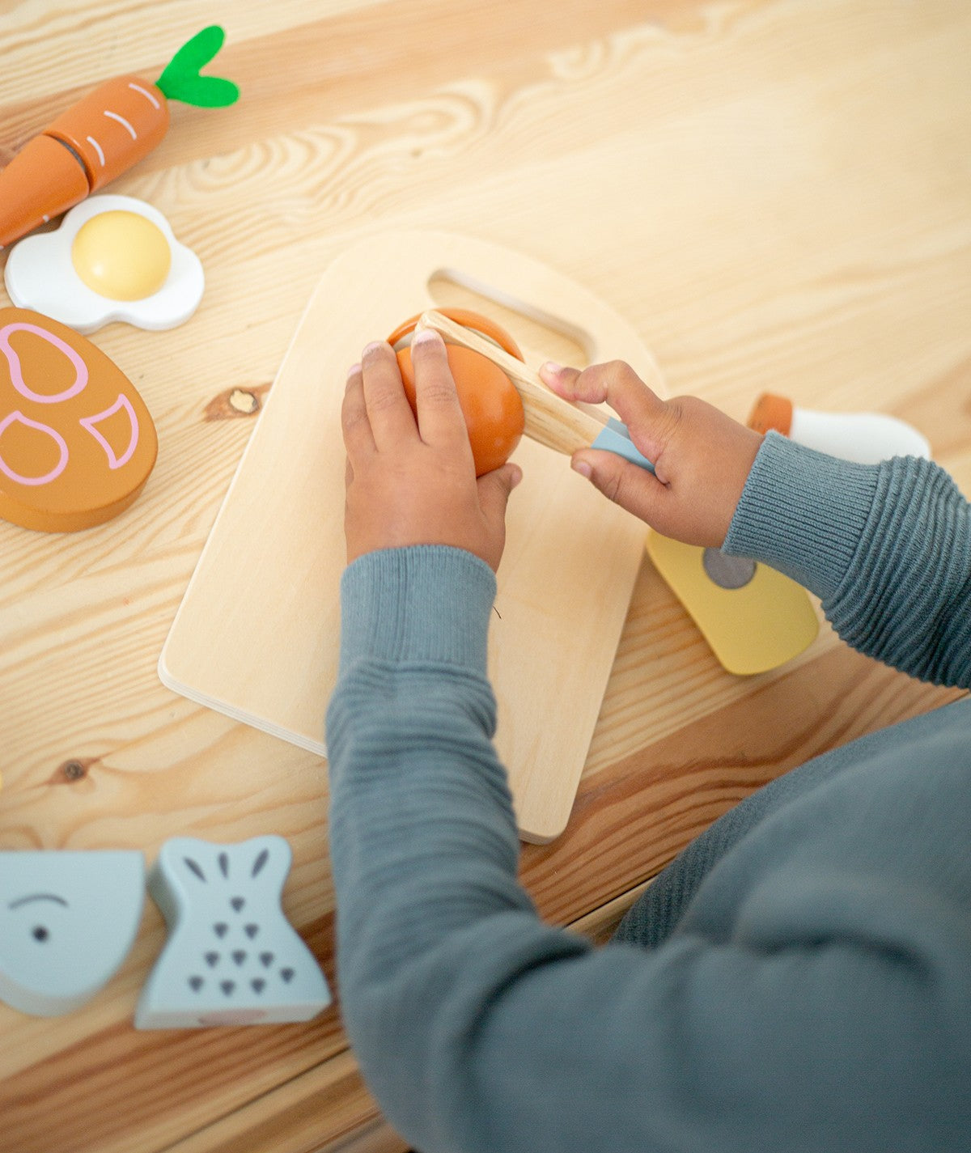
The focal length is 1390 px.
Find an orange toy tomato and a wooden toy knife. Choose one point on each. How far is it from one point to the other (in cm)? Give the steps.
Orange toy tomato: pixel (474, 387), depth ≈ 47.1 cm
Wooden toy knife: pixel (542, 400), depth ≈ 48.5 cm
Gap in the image plane ≈ 2.4 cm
Depth gap = 48.5 - 47.1 = 1.4 cm
Straight-line distance = √(gap in the image plane² + depth gap²) = √(2.4² + 1.4²) = 2.8 cm
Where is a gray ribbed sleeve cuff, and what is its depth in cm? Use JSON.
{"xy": [803, 513], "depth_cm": 49.4}
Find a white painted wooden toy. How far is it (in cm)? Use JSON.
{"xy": [227, 940], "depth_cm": 41.4}
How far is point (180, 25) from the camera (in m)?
0.555
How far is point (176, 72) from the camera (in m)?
0.527
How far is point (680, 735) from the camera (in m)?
0.508
